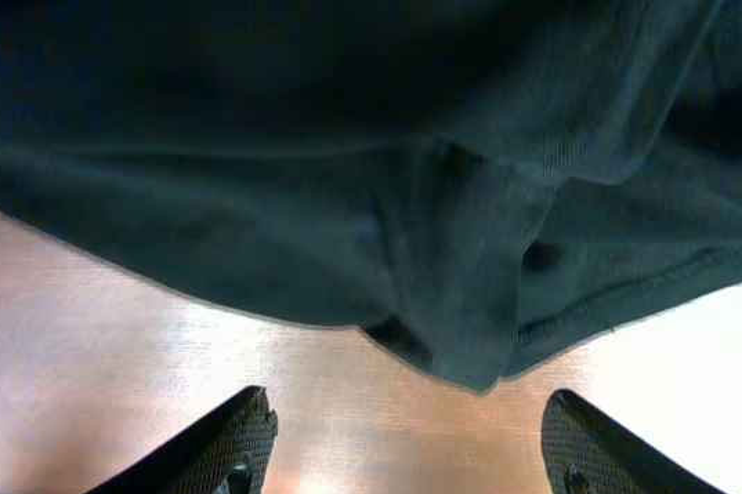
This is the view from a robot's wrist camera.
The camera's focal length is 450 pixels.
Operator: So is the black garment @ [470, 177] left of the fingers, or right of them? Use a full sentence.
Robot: In this image, the black garment @ [470, 177] sits on the gripper's right.
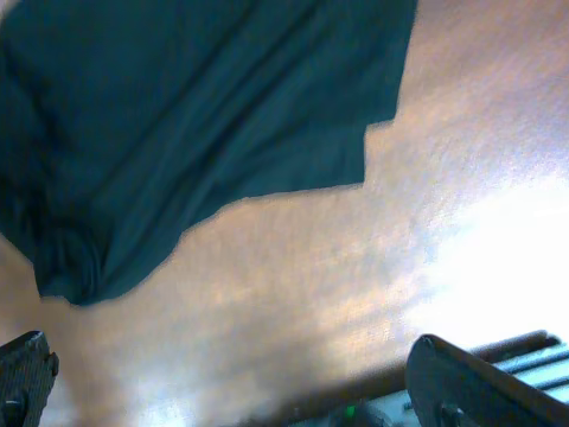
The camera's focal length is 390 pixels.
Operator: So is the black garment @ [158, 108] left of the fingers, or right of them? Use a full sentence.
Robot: In this image, the black garment @ [158, 108] sits on the gripper's left.
